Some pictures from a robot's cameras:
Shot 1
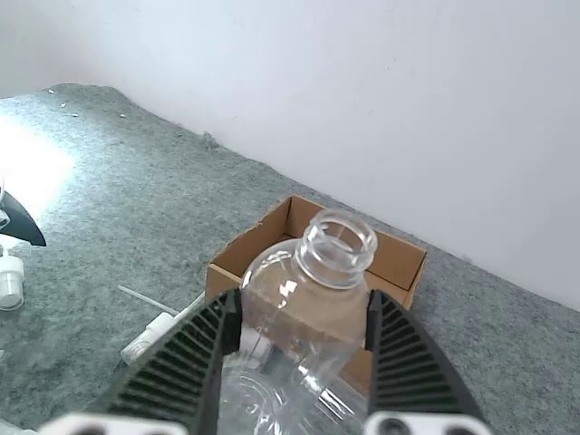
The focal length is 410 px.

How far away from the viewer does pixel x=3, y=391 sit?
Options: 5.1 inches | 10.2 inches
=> 10.2 inches
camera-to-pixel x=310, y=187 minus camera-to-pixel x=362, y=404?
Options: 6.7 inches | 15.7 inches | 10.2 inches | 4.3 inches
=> 10.2 inches
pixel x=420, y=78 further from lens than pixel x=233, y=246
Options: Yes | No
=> Yes
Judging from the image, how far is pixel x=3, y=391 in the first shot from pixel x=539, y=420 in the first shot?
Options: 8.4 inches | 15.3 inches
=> 15.3 inches
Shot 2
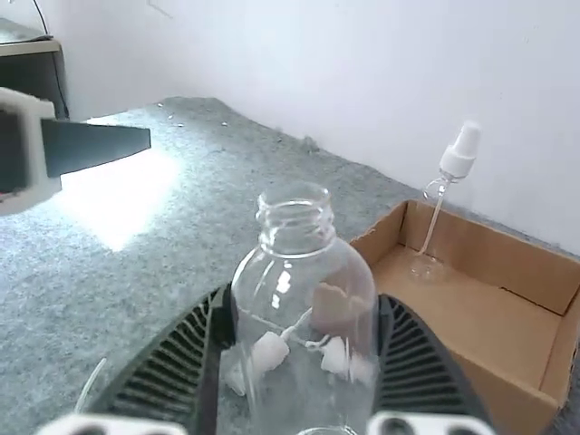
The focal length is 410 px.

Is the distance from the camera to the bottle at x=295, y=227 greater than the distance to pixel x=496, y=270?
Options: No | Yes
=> No
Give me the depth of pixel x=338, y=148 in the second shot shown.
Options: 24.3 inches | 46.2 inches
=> 24.3 inches
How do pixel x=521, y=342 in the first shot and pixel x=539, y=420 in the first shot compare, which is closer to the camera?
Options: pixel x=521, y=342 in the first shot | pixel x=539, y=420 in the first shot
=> pixel x=539, y=420 in the first shot
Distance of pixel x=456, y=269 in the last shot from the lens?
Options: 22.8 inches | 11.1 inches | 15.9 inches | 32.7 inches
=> 15.9 inches
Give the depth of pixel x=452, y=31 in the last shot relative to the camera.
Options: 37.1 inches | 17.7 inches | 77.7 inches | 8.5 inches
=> 17.7 inches
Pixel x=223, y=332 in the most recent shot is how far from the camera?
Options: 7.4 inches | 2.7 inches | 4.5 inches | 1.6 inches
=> 4.5 inches
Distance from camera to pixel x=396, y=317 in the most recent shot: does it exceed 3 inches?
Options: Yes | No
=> Yes
